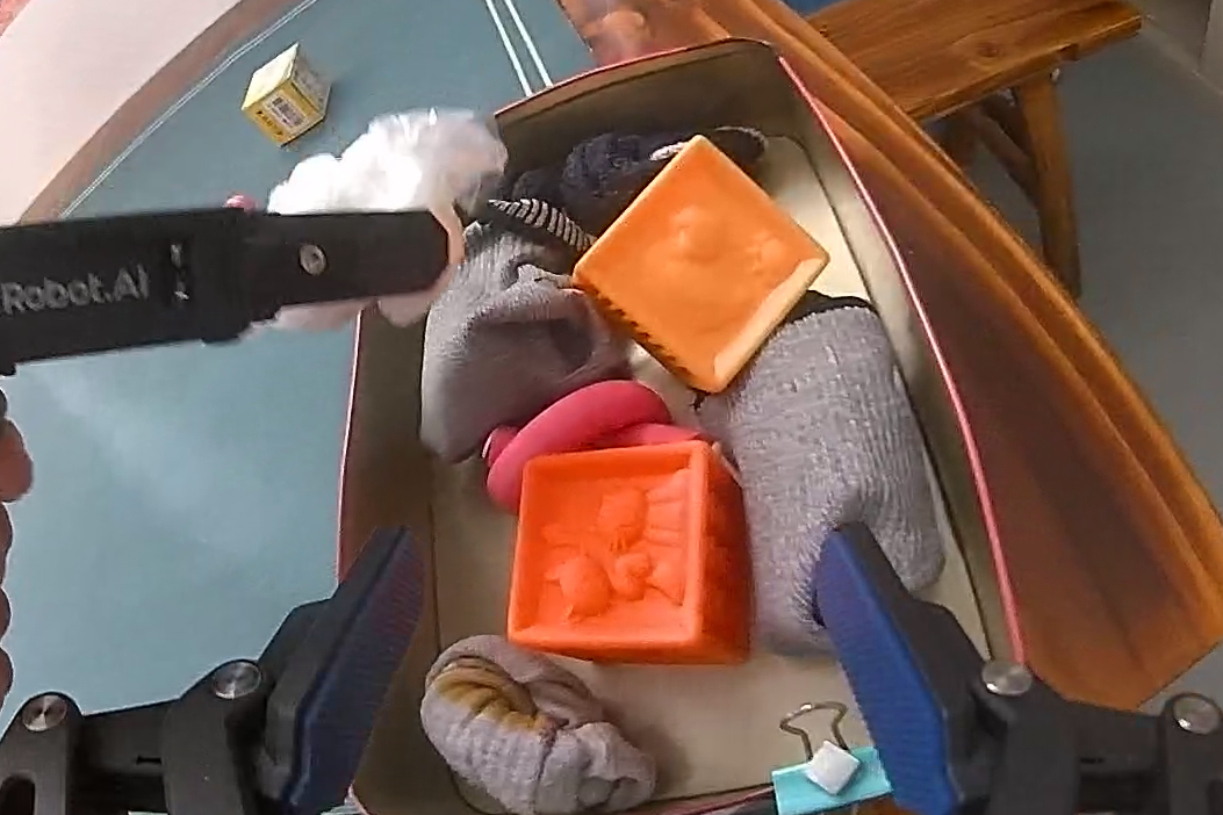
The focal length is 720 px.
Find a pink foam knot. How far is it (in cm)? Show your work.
Location: (583, 424)
Edge pixels: (487, 475), (664, 401)
Apparent size = sqrt((664 - 487)^2 + (475 - 401)^2) = 192 px
Physical size: about 5.8 cm
Distance from the camera = focal length * physical size / apparent size = 720 * 5.8 / 192 = 21.8 cm
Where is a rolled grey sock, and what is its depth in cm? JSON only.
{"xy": [531, 737], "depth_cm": 16.9}
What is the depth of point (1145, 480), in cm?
17.6
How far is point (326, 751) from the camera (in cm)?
7.2
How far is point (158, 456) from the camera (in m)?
0.358
